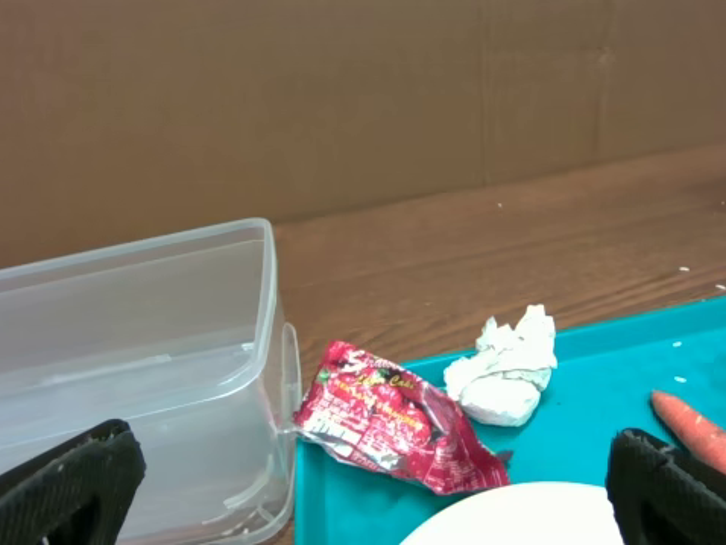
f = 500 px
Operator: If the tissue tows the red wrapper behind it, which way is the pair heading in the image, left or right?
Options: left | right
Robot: right
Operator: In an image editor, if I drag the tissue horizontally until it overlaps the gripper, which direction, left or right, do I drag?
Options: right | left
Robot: left
